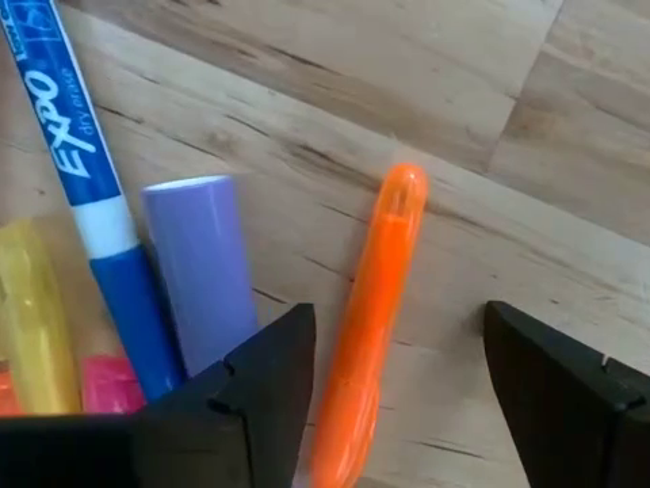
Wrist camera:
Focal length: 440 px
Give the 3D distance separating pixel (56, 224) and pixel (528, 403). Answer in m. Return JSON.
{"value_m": 0.110}
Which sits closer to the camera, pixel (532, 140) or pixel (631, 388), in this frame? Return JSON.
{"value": "pixel (631, 388)"}
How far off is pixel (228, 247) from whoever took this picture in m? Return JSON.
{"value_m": 0.096}
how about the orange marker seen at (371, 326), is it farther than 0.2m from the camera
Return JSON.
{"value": false}
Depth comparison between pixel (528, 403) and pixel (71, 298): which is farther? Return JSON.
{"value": "pixel (71, 298)"}
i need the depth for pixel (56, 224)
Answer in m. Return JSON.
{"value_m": 0.108}
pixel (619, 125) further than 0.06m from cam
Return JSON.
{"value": true}
